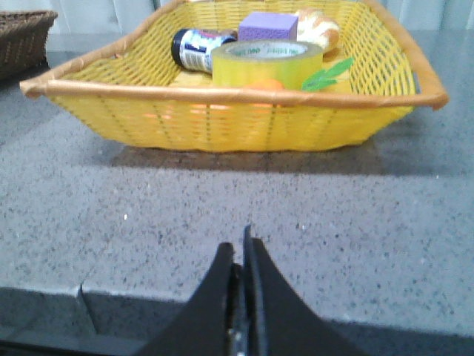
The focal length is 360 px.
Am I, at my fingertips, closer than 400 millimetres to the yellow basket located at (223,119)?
Yes

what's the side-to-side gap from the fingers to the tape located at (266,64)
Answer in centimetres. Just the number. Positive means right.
2.4

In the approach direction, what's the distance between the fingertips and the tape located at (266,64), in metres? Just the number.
0.239

